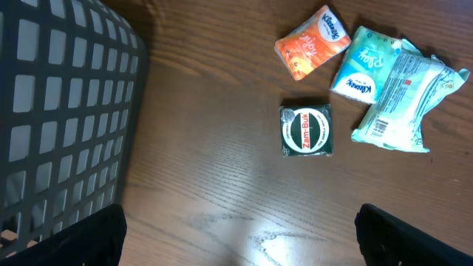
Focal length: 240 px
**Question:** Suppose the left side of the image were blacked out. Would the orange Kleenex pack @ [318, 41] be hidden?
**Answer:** no

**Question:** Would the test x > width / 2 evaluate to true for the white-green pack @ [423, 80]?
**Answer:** yes

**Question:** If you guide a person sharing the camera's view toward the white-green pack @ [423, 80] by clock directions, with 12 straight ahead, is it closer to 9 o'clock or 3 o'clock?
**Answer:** 3 o'clock

